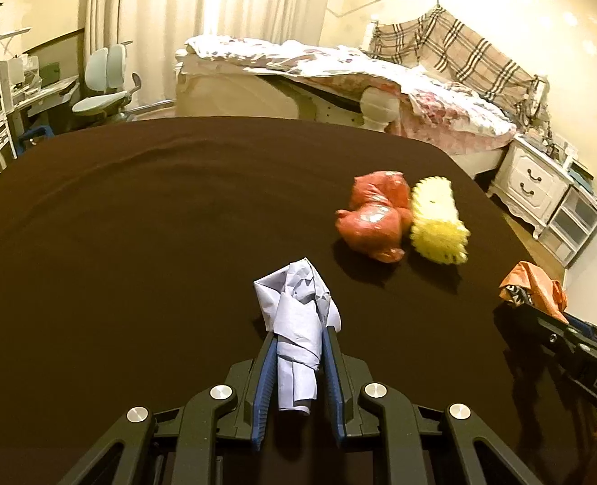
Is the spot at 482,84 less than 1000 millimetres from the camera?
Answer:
No.
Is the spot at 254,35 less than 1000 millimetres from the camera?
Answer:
No.
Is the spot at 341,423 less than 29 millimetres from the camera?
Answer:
No.
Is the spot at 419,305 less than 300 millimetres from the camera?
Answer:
Yes.
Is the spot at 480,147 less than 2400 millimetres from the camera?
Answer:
Yes.
